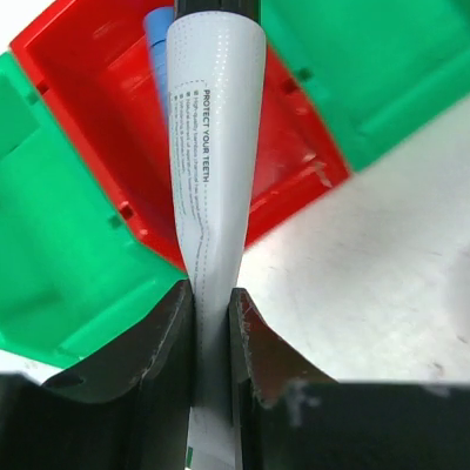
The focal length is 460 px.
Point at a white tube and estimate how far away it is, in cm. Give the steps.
Pixel: (215, 48)
Edge pixels: (216, 12), (216, 458)
Size in the image = 458 - 12 = 446 px
True size ~ 12.4 cm
Depth = focal length * true size / size in the image = 460 * 12.4 / 446 = 12.8 cm
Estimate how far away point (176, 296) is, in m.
0.13
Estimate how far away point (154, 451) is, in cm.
7.2
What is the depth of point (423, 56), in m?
0.29
